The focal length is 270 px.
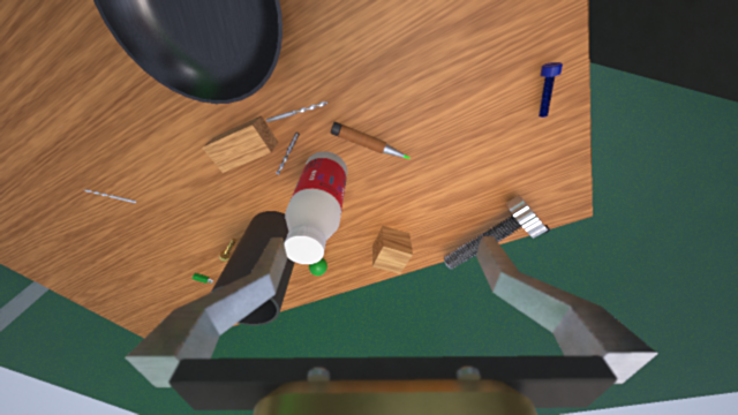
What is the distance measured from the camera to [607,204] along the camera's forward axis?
1.418m

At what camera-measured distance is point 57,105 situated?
263mm

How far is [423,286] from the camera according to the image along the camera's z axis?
184.9 cm

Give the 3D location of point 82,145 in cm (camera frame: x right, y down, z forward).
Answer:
(-30.4, -6.6, 28.8)

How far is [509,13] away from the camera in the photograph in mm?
214

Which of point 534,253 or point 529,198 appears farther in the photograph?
point 534,253

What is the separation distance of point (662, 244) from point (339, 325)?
2158 millimetres

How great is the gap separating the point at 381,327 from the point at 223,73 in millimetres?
2232

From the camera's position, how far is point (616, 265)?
169.7 cm

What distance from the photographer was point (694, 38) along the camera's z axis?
0.393 metres

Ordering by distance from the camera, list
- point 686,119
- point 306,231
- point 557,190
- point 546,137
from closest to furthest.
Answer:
point 306,231
point 546,137
point 557,190
point 686,119

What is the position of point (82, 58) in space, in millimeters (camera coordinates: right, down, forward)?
(-251, -131, 238)

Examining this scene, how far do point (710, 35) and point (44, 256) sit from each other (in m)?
0.989

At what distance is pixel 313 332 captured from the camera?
2.233 m

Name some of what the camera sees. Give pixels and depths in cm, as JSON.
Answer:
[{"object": "bowl", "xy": [200, 43], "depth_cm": 22.6}, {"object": "block", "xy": [241, 144], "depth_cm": 25.8}, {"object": "bolt", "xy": [548, 85], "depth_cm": 23.7}, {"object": "bottle", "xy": [315, 206], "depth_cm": 21.6}, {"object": "marker", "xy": [364, 140], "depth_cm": 26.7}]

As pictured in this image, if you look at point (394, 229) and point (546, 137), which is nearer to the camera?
point (546, 137)

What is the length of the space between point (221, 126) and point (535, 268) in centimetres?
194.1

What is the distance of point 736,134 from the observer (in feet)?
3.883
